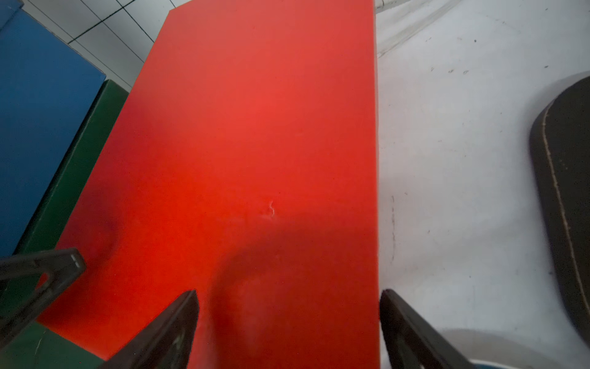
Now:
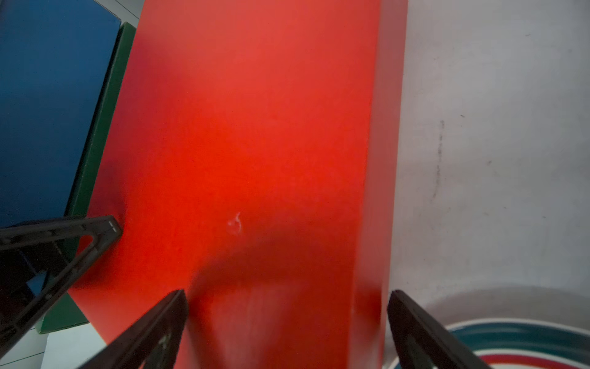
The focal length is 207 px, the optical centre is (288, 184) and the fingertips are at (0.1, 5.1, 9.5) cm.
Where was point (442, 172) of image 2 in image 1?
[396, 238]
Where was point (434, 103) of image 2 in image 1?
[385, 182]
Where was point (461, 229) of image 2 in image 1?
[417, 288]
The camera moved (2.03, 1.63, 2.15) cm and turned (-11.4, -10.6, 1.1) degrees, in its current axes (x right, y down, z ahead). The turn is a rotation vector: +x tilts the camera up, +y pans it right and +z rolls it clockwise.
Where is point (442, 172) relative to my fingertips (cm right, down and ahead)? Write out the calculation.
Match in image 1: (396, 238)
Lens distortion: small, but non-square pixels can throw off triangulation
Depth by eye ≈ 15.3 cm
Right of the camera = (x − centre x) × depth / focal length = (442 − 288) × 15.3 / 207 = 11.4 cm
Down from the camera = (y − centre y) × depth / focal length = (172 − 184) × 15.3 / 207 = -0.9 cm
From the fingertips = (right, down, depth) − fingertips = (11.4, -0.9, 15.3) − (0.1, 5.1, 9.5) = (11.3, -6.0, 5.8) cm
Is that point where the fingertips would close? no
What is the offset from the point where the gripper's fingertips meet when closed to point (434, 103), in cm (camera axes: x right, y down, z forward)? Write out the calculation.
Match in image 1: (385, 182)
Lens distortion: small, but non-square pixels can throw off triangulation
Depth by eye ≈ 16.6 cm
Right of the camera ≈ 11.7 cm
Down from the camera ≈ -6.0 cm
From the fingertips = (right, down, depth) − fingertips = (11.7, -6.0, 16.6) − (0.1, 5.1, 9.5) = (11.6, -11.1, 7.1) cm
Is that point where the fingertips would close? no
